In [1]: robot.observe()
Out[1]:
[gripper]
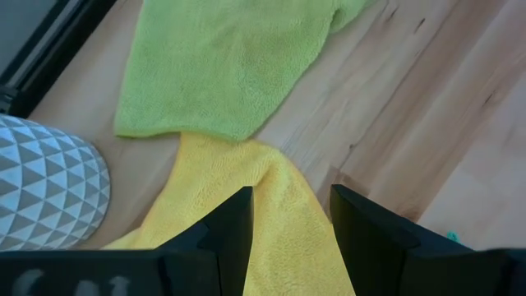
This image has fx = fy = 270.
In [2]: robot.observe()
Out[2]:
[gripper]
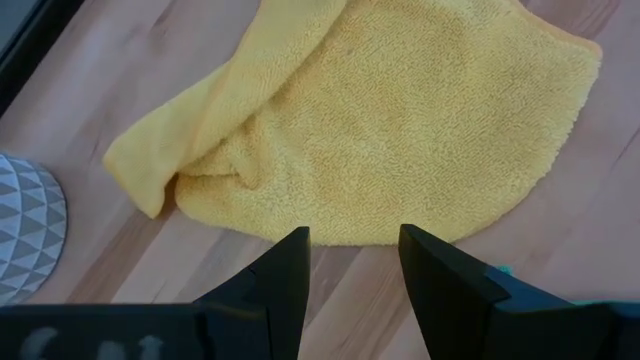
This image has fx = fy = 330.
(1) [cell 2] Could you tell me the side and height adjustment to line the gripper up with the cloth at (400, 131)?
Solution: Right by 0.040 m, then up by 0.015 m.
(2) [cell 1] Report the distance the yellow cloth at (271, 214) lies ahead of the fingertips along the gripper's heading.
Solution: Approximately 0.108 m.
